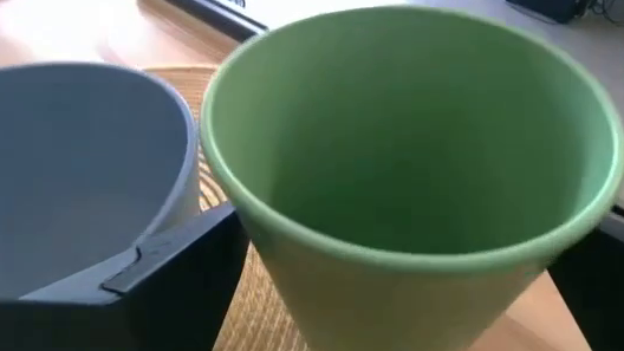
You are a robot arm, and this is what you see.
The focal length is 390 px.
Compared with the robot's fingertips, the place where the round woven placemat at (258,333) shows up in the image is lower.
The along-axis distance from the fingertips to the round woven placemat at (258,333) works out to 1 inch.
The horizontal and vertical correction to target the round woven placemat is 2 inches to the left and 3 inches down.
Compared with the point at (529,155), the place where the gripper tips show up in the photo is lower.
